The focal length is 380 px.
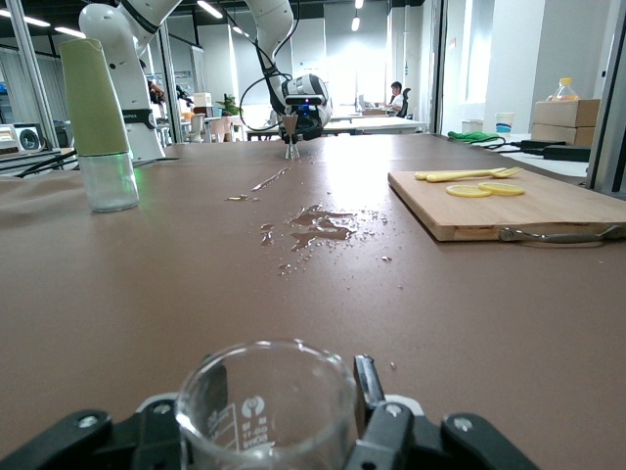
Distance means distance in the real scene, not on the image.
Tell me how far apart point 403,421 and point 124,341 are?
0.192 m

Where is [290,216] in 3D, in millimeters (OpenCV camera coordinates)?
(-32, -26, 496)

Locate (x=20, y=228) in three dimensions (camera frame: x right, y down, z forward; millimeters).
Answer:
(-388, -11, 492)

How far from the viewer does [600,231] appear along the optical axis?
0.368 meters

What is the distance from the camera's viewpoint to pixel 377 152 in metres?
1.130

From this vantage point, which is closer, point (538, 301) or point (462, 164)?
point (538, 301)

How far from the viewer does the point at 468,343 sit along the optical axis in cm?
21.9

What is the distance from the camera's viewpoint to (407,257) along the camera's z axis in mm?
350

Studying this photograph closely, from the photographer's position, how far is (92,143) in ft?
1.740

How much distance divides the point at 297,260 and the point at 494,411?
0.213 meters

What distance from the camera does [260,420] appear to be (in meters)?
0.154

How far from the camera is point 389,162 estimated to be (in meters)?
0.922

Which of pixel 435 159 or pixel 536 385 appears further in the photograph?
pixel 435 159

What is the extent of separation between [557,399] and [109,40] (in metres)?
1.128

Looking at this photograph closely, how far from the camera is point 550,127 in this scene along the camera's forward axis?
1087mm

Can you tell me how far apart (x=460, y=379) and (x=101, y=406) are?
0.178 m

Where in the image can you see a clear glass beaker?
(267, 406)
